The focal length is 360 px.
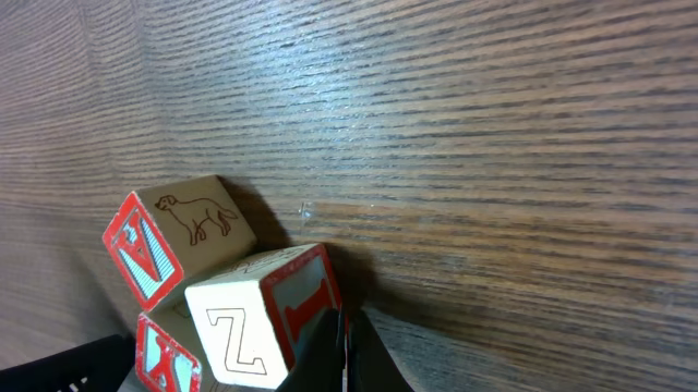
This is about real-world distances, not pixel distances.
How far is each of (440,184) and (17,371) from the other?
198 millimetres

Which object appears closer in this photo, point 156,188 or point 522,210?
point 522,210

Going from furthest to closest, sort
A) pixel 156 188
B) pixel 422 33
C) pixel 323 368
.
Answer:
pixel 156 188, pixel 422 33, pixel 323 368

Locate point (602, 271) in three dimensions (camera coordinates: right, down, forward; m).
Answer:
(0.055, 0.016, 0.075)

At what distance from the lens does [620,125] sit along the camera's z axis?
0.069m

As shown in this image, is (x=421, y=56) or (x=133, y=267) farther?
(x=133, y=267)

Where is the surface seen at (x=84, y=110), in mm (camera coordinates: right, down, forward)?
(-119, -38, 159)

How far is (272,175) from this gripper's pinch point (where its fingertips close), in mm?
51

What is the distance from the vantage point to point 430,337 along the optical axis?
0.098 meters

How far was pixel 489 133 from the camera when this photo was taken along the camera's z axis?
0.080m

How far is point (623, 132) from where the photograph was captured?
6.9cm

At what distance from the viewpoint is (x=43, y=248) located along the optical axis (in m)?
0.212

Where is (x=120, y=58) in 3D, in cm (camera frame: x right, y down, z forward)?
(-8.9, -5.4, 13.9)

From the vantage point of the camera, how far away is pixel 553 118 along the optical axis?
0.242ft

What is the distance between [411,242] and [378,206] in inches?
0.51

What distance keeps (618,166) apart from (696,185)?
1.2 cm

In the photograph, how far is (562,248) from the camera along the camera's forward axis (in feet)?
0.256

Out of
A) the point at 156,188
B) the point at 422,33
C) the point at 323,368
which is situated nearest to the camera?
the point at 323,368

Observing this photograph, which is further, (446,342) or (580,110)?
(446,342)

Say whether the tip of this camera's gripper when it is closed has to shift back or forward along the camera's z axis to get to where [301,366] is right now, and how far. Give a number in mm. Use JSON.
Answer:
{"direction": "back", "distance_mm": 32}

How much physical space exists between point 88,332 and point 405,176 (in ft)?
0.719

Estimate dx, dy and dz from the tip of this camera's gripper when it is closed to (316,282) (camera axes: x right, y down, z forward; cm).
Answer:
(-0.8, -1.0, 0.5)

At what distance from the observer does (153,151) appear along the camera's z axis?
5.53 inches

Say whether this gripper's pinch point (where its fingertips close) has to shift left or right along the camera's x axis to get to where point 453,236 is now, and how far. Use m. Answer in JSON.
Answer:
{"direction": "right", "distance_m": 0.027}

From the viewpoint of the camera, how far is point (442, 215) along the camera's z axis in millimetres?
89

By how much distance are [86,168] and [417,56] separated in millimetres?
166
